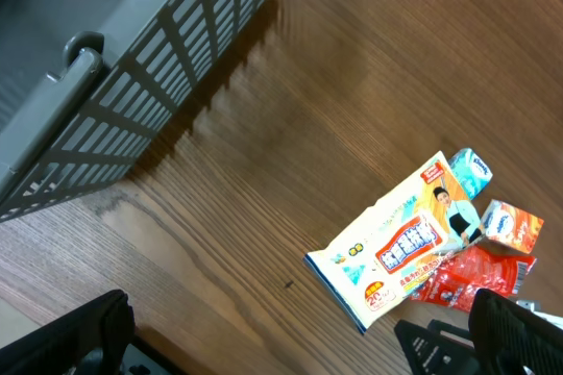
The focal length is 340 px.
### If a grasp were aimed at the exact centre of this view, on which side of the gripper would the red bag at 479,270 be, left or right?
right

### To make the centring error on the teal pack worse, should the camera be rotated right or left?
left

